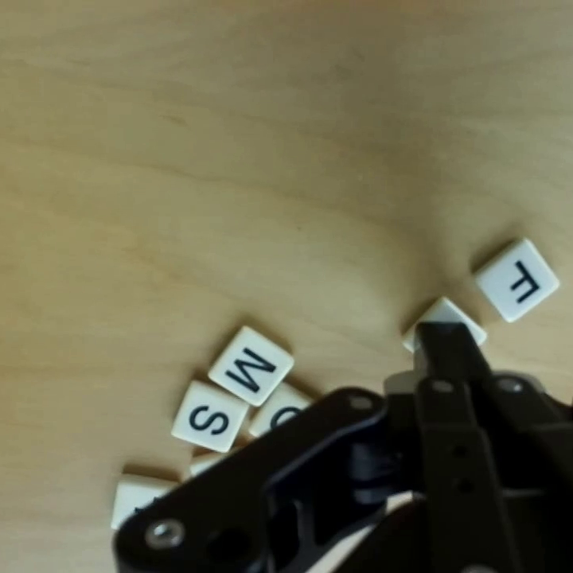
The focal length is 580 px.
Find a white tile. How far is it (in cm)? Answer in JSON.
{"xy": [253, 364], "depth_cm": 16.6}
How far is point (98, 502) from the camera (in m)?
0.182
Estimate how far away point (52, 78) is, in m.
0.142
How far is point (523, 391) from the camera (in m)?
0.127
